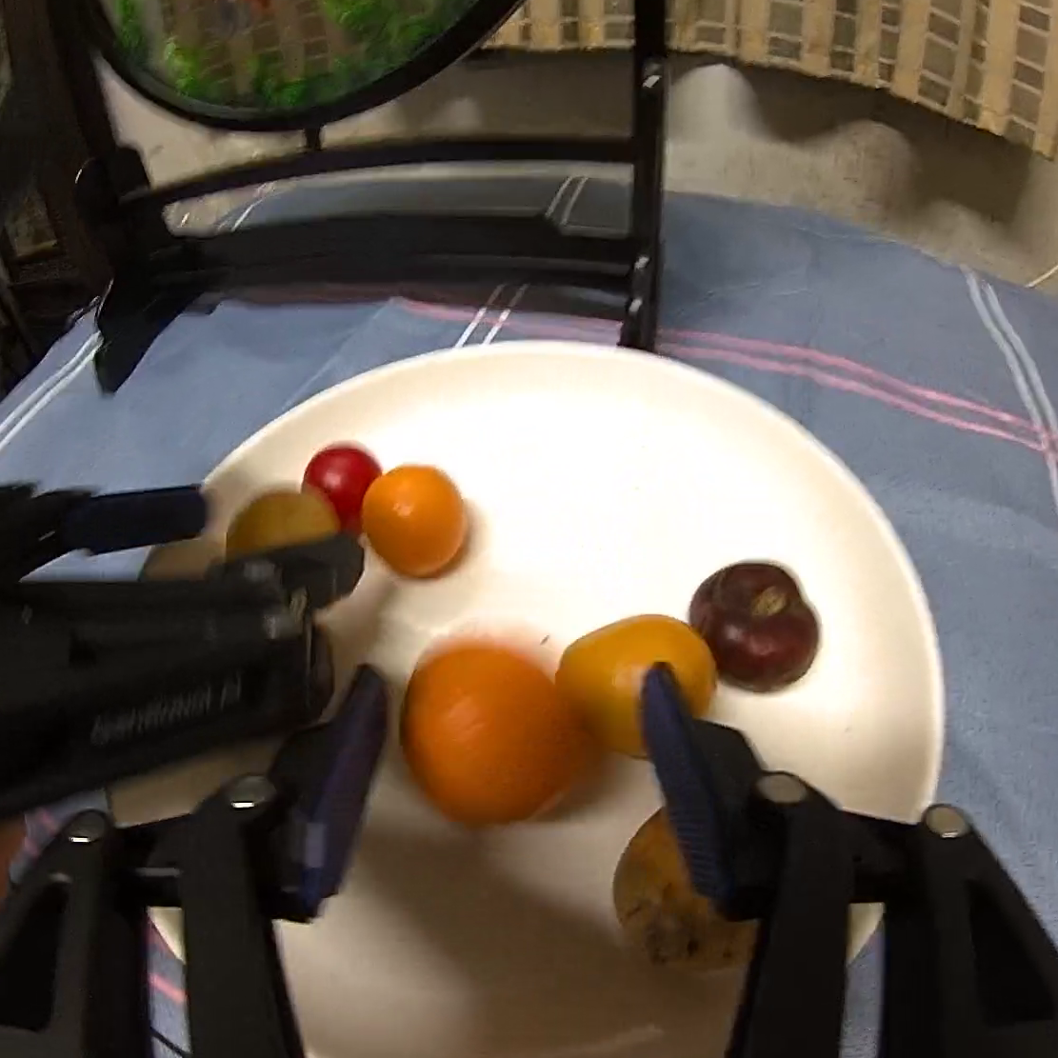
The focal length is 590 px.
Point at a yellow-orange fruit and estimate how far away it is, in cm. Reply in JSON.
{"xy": [625, 669], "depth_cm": 13.7}
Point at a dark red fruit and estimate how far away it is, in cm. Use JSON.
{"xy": [756, 623], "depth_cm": 15.4}
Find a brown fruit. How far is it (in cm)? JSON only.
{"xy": [668, 907], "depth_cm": 10.4}
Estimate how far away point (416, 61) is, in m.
0.198
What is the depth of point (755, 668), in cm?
15.1
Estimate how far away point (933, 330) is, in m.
0.255
